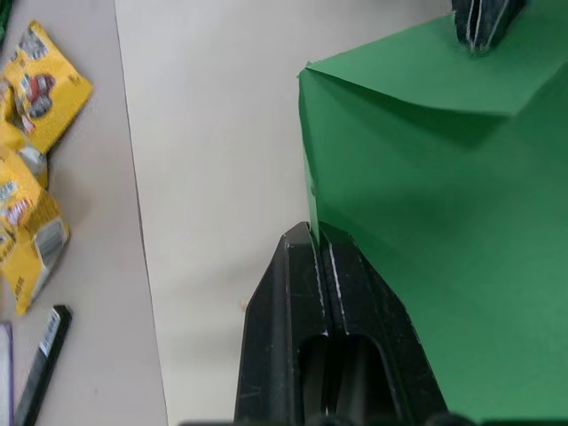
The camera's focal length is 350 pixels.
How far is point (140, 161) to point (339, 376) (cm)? approximately 19.1 centimetres
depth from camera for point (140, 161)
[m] approximately 0.215 metres
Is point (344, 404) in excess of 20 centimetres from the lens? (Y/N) N
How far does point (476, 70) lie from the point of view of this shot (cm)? approximately 9.2 centimetres
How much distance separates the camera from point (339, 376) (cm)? approximately 6.4 centimetres
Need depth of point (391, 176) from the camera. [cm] approximately 10.3 centimetres
